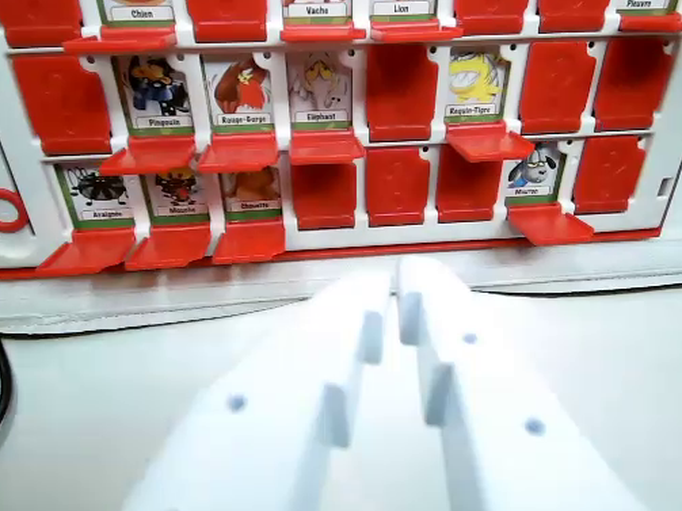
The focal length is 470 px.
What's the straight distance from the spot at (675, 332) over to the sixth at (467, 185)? Roughly 13.8 cm.
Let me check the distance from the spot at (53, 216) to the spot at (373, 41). Roughly 15.0 cm.
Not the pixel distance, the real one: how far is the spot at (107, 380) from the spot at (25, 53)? Roughly 14.3 cm.
